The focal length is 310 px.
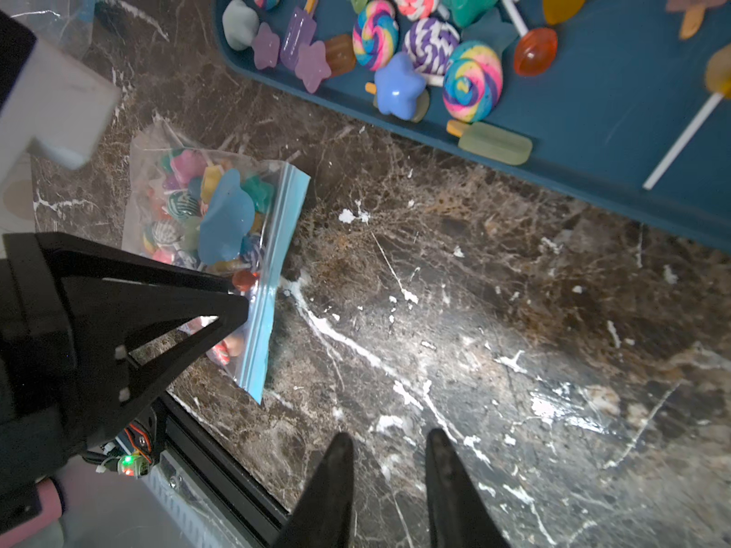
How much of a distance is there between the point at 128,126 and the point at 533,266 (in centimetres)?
34.6

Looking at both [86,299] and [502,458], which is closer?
[86,299]

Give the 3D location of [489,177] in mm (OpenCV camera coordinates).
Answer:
(56, -40, 133)

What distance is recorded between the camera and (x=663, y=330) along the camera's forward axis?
0.351 ft

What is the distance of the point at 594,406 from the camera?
0.123 meters

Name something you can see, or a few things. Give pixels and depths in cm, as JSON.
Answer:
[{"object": "marble table", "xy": [521, 332], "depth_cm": 13.4}]

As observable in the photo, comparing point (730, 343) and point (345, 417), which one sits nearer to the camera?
point (730, 343)

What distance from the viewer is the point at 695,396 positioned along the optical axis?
10.4 centimetres

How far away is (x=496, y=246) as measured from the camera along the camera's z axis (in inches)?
5.32

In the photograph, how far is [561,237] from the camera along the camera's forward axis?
0.397 feet

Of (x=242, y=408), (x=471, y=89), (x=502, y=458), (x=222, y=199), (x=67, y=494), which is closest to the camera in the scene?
(x=471, y=89)

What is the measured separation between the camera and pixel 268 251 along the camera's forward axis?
200 millimetres

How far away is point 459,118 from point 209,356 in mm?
239

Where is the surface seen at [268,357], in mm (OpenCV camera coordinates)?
(-69, 56, 229)

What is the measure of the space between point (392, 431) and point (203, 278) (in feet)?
0.448

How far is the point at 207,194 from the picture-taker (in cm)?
21.3

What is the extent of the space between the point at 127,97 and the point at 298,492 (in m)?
0.338

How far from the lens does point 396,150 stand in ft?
0.509
